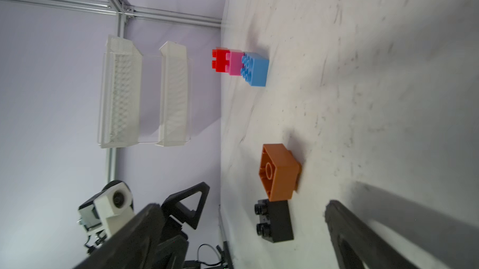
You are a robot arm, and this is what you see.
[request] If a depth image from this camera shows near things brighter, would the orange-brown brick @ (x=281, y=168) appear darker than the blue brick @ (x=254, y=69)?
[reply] no
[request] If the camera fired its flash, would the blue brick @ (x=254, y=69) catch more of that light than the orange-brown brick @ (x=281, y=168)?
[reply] no
